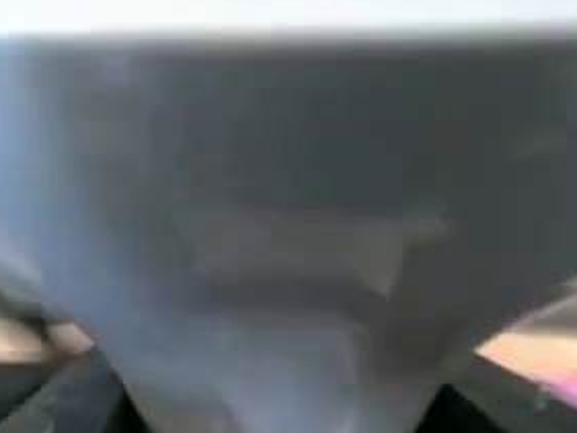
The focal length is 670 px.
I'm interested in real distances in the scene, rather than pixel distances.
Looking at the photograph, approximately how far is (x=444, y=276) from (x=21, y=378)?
639 mm

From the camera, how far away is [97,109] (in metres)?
0.044

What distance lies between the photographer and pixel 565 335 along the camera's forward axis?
734 millimetres

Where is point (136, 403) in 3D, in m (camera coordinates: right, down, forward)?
(-0.017, 0.021, 0.072)

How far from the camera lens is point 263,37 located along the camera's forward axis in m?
0.042

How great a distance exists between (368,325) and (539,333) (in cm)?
73.4

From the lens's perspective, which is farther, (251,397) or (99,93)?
(251,397)

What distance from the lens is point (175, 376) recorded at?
2.48 inches

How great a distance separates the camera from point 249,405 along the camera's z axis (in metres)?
0.064

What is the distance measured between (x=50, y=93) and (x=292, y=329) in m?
0.029

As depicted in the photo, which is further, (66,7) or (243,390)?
(243,390)

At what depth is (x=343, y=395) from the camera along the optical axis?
0.212ft

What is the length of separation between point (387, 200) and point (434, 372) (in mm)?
24

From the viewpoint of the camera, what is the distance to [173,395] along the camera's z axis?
6.5cm

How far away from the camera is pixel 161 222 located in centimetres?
4.9

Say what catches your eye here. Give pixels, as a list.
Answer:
- lightbulb (267, 105)

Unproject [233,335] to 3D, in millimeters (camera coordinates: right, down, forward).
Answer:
(-5, 11, 58)
